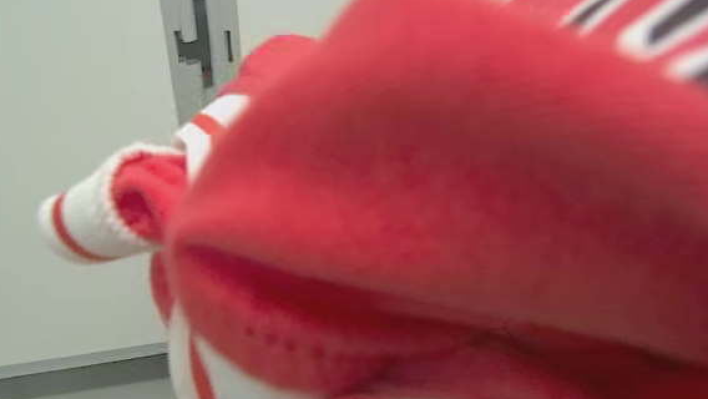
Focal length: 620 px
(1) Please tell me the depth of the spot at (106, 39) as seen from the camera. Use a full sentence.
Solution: Looking through the camera, the spot at (106, 39) is about 28.4 inches away.
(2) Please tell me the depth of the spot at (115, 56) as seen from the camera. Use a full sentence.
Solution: Looking through the camera, the spot at (115, 56) is about 28.8 inches away.
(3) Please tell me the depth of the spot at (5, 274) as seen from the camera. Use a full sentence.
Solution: Looking through the camera, the spot at (5, 274) is about 31.2 inches away.
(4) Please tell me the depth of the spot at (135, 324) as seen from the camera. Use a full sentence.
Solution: Looking through the camera, the spot at (135, 324) is about 34.3 inches away.
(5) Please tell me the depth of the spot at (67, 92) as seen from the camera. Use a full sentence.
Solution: Looking through the camera, the spot at (67, 92) is about 28.8 inches away.
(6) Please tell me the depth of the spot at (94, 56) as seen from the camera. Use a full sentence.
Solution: Looking through the camera, the spot at (94, 56) is about 28.5 inches away.
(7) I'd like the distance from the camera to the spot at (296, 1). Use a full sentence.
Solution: Along the camera's viewing axis, the spot at (296, 1) is 29.8 inches out.
